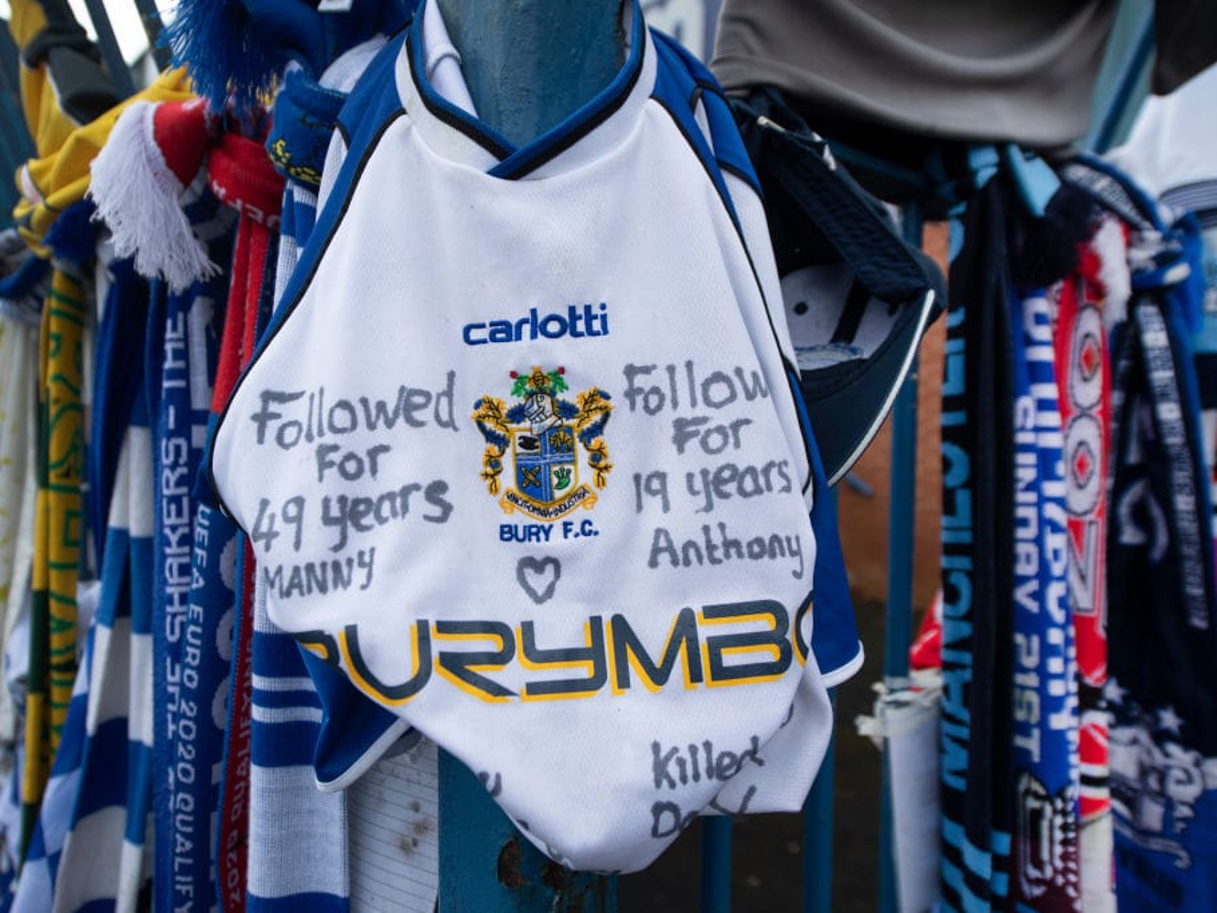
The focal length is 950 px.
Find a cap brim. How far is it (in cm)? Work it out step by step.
Pixel: (863, 390)
Edge pixels: (819, 453), (935, 289)
Size in the image = √((935 - 819)² + (453 - 289)²) = 201 px
Real size ≈ 13.1 cm
Distance from the camera = focal length × real size / size in the image = 950 × 13.1 / 201 = 61.9 cm
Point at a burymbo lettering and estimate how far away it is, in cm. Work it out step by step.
Pixel: (583, 661)
Edge pixels: (308, 647), (805, 643)
Size in the image = √((805 - 308)² + (647 - 643)²) = 497 px
Real size ≈ 25.7 cm
Distance from the camera = focal length × real size / size in the image = 950 × 25.7 / 497 = 49.1 cm
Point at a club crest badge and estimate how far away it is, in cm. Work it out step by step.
Pixel: (544, 445)
Edge pixels: (538, 366), (550, 519)
Size in the image = √((550 - 538)² + (519 - 366)²) = 153 px
Real size ≈ 8.2 cm
Distance from the camera = focal length × real size / size in the image = 950 × 8.2 / 153 = 50.9 cm
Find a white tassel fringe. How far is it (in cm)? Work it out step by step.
Pixel: (145, 205)
Edge pixels: (115, 123), (181, 290)
Size in the image = √((181 - 115)² + (290 - 123)²) = 180 px
Real size ≈ 13.4 cm
Distance from the camera = focal length × real size / size in the image = 950 × 13.4 / 180 = 70.7 cm
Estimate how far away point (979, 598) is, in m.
0.776
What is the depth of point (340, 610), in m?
0.498
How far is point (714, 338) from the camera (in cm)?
50.9
